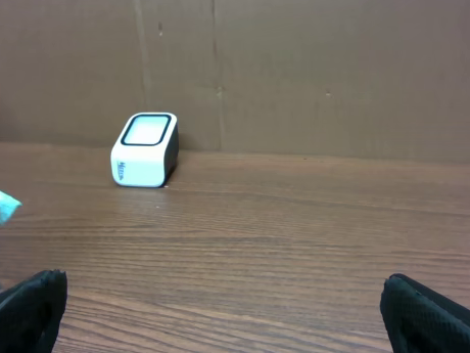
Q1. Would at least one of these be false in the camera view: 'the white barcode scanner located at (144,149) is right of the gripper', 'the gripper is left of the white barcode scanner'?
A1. yes

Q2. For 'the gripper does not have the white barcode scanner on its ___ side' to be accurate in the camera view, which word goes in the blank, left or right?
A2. right

